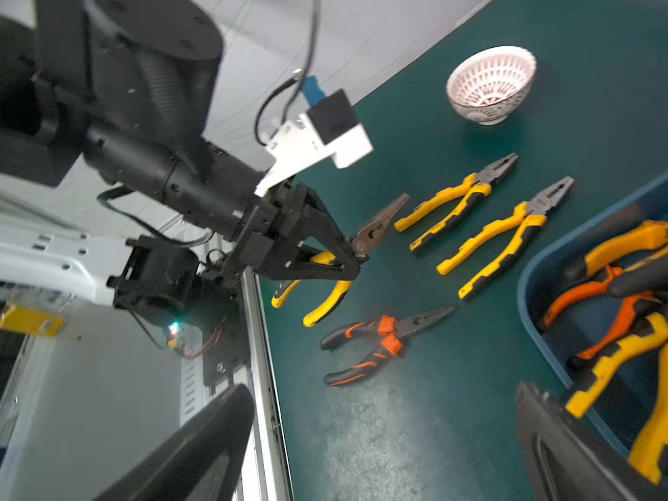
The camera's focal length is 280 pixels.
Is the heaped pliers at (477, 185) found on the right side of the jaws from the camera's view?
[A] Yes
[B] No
A
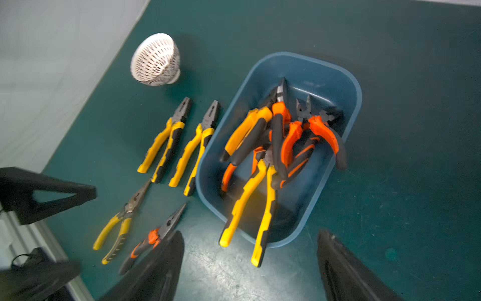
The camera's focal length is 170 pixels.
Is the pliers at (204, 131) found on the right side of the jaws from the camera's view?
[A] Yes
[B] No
B
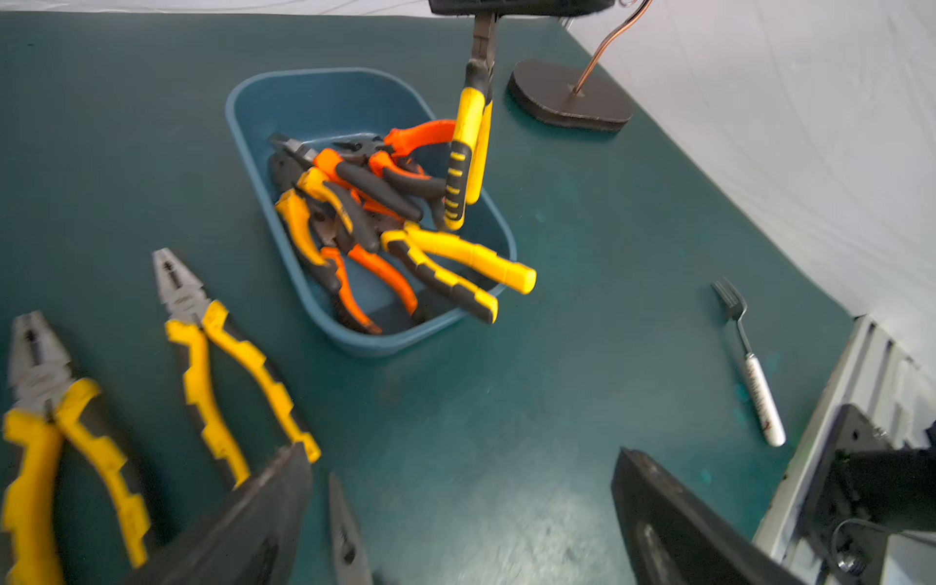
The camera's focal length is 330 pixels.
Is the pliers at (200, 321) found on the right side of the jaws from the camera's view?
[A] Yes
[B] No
B
